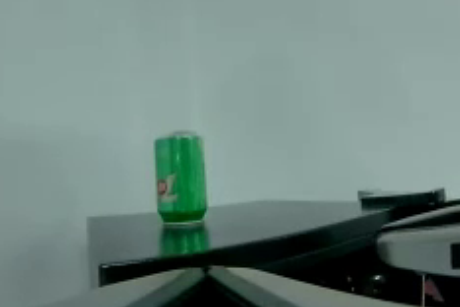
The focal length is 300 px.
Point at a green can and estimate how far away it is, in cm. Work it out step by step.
Position in the image: (179, 180)
Opposite edges: (156, 180), (205, 180)
Size in the image = 205 - 156 = 49 px
Physical size ≈ 6.0 cm
Distance from the camera = focal length · physical size / size in the image = 300 · 6.0 / 49 = 36.7 cm
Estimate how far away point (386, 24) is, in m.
0.74
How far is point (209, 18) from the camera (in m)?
0.88
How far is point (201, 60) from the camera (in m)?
0.86
